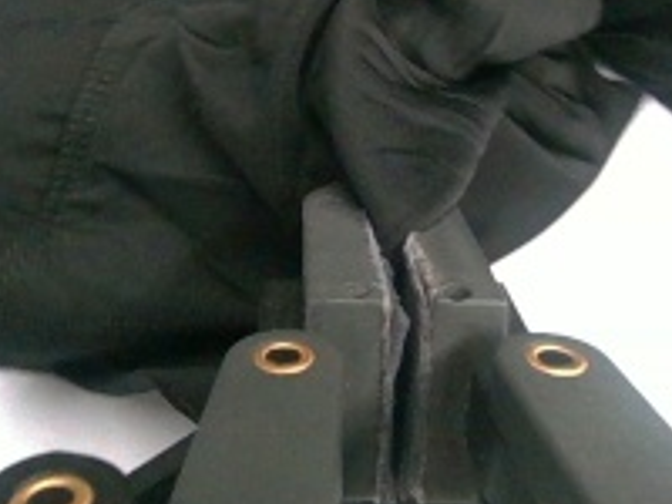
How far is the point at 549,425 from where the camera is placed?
65 millimetres

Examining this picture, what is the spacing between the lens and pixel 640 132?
0.240 meters

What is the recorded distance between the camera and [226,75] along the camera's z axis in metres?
0.146

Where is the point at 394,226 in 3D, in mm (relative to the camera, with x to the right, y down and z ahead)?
(8, -4, 104)

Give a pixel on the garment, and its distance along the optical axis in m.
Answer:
(136, 45), 0.166 m

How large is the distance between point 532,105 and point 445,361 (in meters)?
0.137

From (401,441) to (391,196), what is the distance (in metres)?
0.037

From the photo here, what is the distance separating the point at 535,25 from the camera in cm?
16.6

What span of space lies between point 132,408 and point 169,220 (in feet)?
0.131

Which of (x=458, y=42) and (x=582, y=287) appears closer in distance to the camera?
(x=458, y=42)

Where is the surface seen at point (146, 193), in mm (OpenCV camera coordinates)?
(-41, -13, 155)

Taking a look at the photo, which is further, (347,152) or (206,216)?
(206,216)

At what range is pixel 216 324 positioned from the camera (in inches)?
5.70

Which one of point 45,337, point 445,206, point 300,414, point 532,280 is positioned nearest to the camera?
point 300,414

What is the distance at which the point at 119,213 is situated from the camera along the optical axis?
0.156 metres

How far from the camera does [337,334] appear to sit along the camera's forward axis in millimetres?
84

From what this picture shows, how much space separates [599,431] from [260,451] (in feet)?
0.094

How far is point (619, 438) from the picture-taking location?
0.063 m
